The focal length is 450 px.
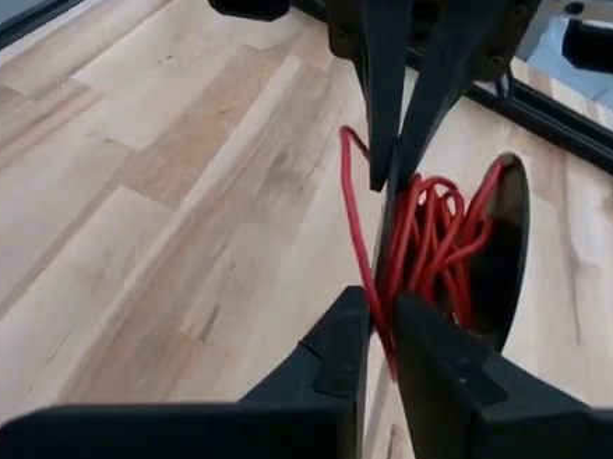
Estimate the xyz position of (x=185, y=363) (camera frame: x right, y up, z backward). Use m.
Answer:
(-0.072, -0.080, -0.275)

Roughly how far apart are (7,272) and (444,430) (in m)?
0.284

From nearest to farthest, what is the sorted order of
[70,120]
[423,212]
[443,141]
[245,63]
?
[423,212], [70,120], [245,63], [443,141]

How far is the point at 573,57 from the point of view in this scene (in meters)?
0.174

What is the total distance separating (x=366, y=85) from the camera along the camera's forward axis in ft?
0.481

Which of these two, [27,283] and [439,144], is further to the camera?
[439,144]

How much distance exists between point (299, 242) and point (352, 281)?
51 mm

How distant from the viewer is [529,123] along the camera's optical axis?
56.1cm

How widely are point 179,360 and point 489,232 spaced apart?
0.708 ft

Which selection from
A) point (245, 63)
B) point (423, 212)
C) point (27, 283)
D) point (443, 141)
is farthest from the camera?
point (443, 141)

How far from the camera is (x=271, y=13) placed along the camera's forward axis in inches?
7.83

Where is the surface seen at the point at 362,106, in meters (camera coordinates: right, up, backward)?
(0.060, 0.131, -0.479)

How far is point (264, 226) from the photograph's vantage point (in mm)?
351

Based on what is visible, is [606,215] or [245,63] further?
[606,215]

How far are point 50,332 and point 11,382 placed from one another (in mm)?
30

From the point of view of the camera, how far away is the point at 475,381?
2.46 inches

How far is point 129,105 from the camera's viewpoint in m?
0.378

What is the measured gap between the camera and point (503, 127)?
1.800 ft

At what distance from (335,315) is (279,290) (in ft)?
0.781

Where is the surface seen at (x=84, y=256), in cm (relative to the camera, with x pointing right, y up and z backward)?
(-13.9, -1.7, -29.4)

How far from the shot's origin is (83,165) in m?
0.333

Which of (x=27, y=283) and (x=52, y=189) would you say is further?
(x=52, y=189)

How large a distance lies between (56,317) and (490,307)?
24.9 centimetres
